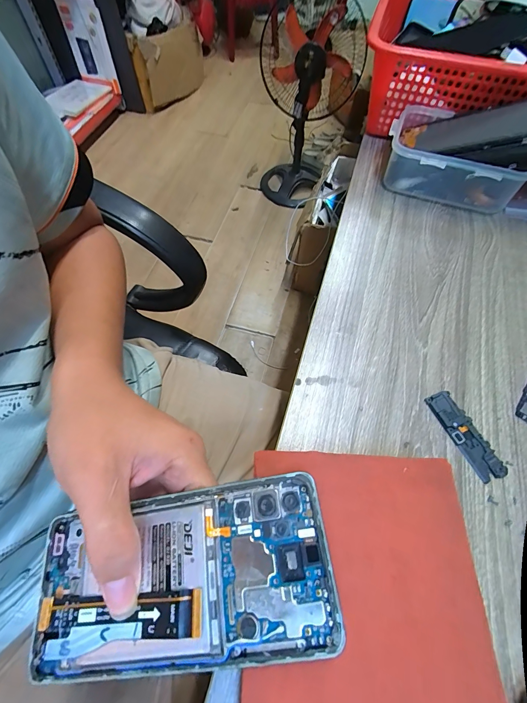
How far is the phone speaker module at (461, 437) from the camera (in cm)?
22.5
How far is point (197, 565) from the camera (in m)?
0.153
